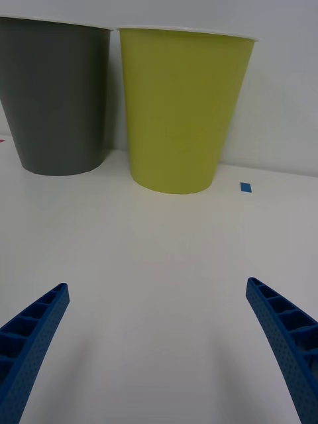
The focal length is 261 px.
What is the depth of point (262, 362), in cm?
21.0
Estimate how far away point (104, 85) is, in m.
0.445
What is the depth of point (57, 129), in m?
0.415
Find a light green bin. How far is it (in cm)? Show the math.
Pixel: (180, 112)
Edges: (177, 193), (187, 31)
Span in the image = sqrt((187 - 177)**2 + (193 - 31)**2) = 162 px
Actual span ~ 22.6 cm
Depth = focal length * actual span / span in the image = 261 * 22.6 / 162 = 36.4 cm
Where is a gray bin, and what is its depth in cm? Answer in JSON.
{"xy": [56, 99], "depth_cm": 38.8}
